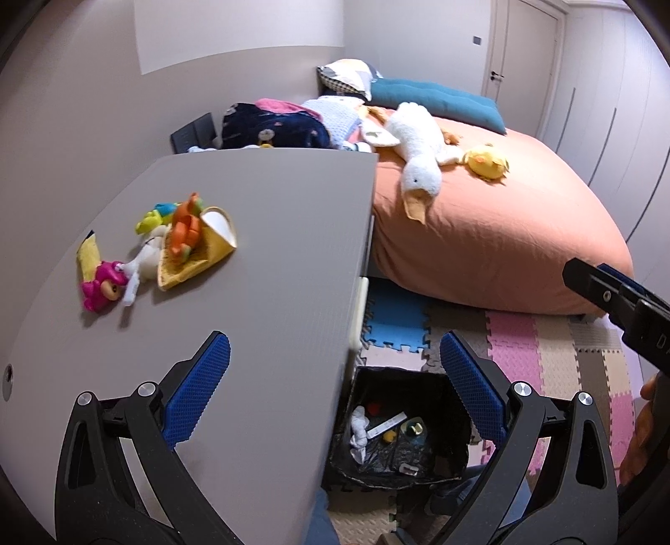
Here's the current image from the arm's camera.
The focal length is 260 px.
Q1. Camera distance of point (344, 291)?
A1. 22.3cm

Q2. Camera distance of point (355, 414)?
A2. 74.0cm

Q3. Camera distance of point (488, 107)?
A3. 143.5cm

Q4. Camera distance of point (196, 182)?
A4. 36.3cm

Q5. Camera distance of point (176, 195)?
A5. 34.1cm

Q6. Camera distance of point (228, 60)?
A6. 56.1cm

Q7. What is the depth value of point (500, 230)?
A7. 76.5cm

